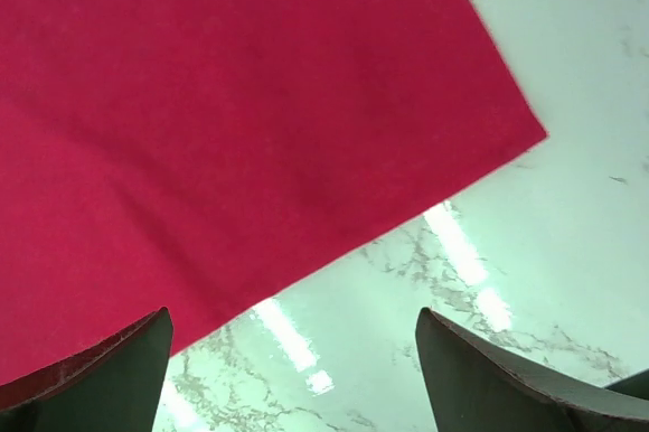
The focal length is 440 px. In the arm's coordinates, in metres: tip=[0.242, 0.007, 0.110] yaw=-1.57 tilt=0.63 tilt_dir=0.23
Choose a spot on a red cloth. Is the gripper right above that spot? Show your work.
Red cloth: at (179, 151)
Where the gripper would land: (322, 254)
Gap right in the image ≈ -0.078 m
Gap up in the image ≈ 0.056 m
Image right, in the arm's axes = (cos(yaw), sin(yaw)) = (cos(-1.57), sin(-1.57)) = (0.001, -1.000)
Image up, in the arm's axes = (-sin(yaw), cos(yaw)) = (1.000, 0.001)
Move = gap right × image right + gap up × image up = -0.078 × (0.001, -1.000) + 0.056 × (1.000, 0.001) = (0.056, 0.078) m
New position = tip + move = (0.242, 0.007) + (0.056, 0.078) = (0.298, 0.085) m
Distance to move = √(0.056² + 0.078²) = 0.096 m
Lined up (within 0.02 m)? 0.096 ≥ 0.02, so no
